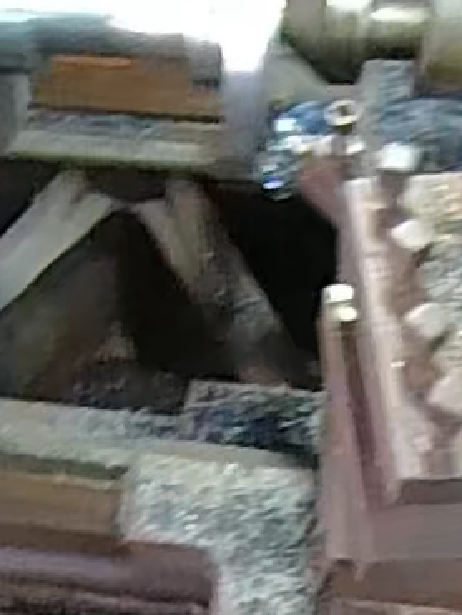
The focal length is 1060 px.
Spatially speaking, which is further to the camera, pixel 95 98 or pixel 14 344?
pixel 14 344

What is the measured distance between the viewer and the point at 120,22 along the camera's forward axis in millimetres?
561

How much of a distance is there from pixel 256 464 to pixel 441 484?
0.269 meters

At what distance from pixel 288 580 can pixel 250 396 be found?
0.503 ft

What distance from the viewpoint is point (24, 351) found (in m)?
0.980

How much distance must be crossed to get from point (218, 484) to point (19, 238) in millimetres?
344

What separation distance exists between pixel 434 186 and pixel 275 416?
0.282 meters

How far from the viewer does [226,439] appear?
0.689m

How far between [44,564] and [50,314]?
28.6cm

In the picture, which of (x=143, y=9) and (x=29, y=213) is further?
(x=29, y=213)

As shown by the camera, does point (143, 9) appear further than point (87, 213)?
No

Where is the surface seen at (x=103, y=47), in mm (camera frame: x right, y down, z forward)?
(-69, -140, 574)

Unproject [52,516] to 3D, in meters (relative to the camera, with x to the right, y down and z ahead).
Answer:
(-0.116, 0.136, 0.676)

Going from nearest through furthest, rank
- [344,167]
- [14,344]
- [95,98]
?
[344,167] < [95,98] < [14,344]

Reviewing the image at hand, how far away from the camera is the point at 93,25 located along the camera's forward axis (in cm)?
56.2

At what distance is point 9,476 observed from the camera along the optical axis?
2.194 ft

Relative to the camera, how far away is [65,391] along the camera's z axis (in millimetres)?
1035

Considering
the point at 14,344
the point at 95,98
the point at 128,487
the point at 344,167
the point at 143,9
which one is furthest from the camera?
the point at 14,344

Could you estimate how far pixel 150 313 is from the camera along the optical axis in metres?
1.112

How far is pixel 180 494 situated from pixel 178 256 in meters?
0.316

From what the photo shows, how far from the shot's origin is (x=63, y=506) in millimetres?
671

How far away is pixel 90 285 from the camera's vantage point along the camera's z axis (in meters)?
1.020

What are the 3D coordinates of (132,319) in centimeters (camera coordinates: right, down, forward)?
(-10.5, 1.3, 111.5)
